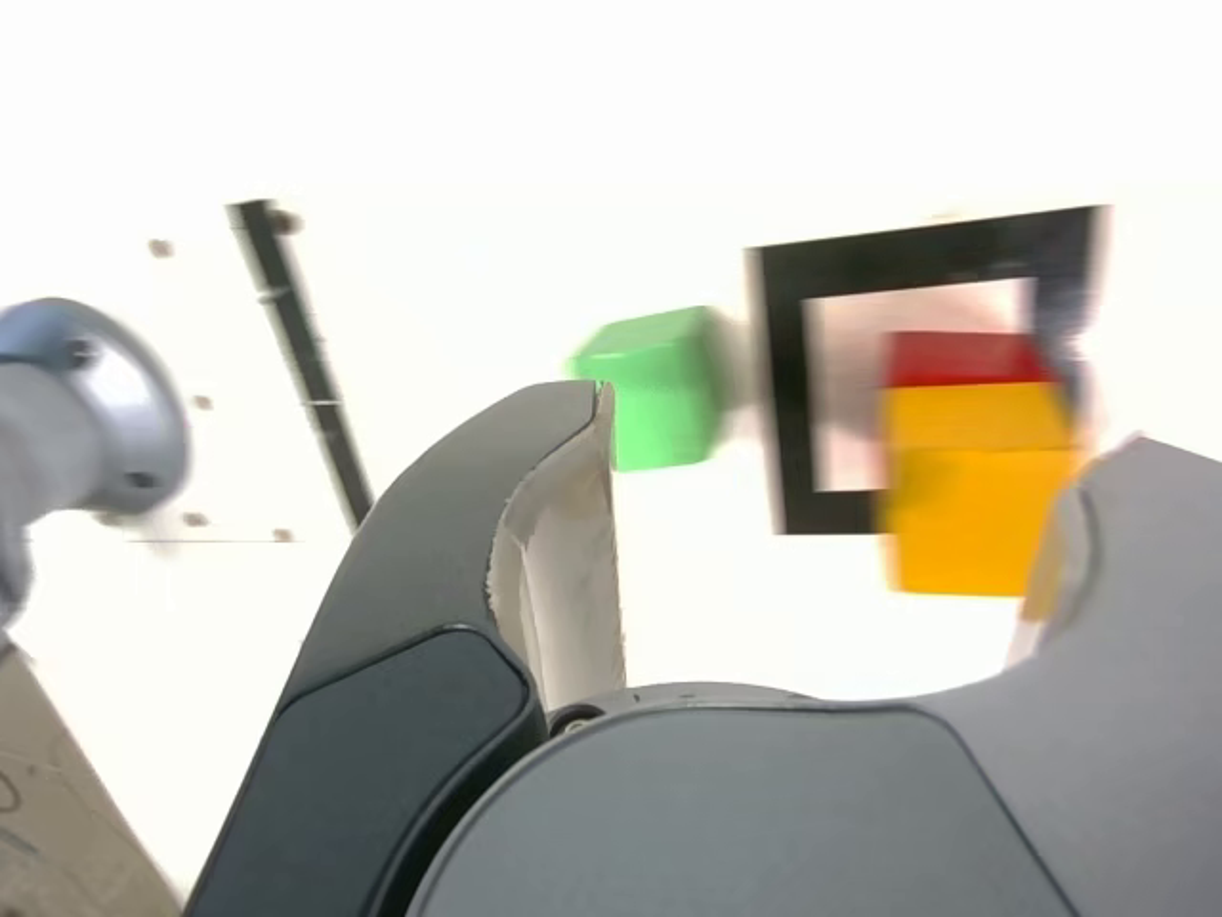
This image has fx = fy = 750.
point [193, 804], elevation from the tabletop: 0 millimetres
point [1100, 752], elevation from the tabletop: 198 millimetres
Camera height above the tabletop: 245 millimetres
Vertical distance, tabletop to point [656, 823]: 210 millimetres
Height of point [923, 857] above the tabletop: 209 millimetres
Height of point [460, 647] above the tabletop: 195 millimetres
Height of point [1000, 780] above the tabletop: 202 millimetres
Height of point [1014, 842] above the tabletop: 207 millimetres
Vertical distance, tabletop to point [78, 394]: 22 millimetres
